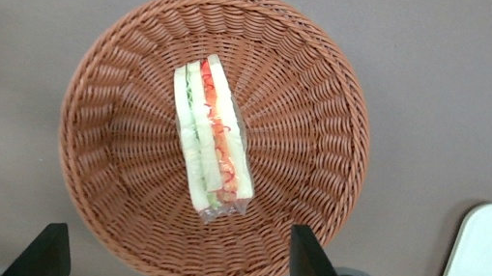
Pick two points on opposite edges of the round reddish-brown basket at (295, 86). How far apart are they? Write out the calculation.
Physical span ≈ 29.2 cm
Edge pixels: (90, 228), (337, 47)
Span in pixels = √((337 − 90)² + (228 − 47)²) = 306 px
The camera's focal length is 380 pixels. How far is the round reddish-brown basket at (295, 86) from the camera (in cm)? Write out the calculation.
Depth = focal length × physical span / span in pixels = 380 × 29.2 / 306 = 36.3 cm
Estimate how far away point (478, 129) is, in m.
0.405
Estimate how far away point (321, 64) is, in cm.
34.9
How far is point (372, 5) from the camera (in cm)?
39.1
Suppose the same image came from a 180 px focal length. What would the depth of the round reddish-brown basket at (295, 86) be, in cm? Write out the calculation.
Depth = focal length × physical span / span in pixels = 180 × 29.2 / 306 = 17.2 cm
